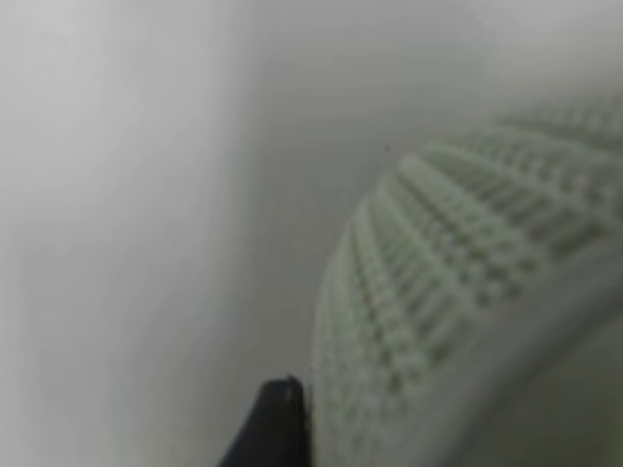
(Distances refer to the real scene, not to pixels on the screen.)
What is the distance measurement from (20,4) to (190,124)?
4.1 cm

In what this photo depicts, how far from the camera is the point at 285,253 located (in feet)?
0.60

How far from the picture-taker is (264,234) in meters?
0.18

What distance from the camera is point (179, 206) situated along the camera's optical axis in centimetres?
17.8

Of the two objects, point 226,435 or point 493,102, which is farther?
point 226,435

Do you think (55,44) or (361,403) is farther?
(55,44)

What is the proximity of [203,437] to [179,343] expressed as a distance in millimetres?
26

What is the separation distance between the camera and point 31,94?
0.17 meters

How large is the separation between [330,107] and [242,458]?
0.322 ft

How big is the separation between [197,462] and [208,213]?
0.217ft

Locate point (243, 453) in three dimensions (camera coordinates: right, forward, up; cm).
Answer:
(-0.8, 9.4, -2.6)

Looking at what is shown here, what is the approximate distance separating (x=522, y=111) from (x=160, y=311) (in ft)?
0.31

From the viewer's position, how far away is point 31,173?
0.17 meters

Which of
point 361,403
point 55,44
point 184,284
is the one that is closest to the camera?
point 361,403

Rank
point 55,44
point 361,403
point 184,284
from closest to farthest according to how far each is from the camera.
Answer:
point 361,403
point 55,44
point 184,284

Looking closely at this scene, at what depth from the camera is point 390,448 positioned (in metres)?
0.10

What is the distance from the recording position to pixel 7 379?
188 mm

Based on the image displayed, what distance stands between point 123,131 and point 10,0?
0.03 meters

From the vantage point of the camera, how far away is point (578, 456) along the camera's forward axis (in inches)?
6.59

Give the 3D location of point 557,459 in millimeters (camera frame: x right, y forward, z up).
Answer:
(51, 167, -47)

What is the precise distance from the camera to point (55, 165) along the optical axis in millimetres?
172

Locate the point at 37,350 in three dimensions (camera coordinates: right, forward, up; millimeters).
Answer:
(-65, 186, -28)
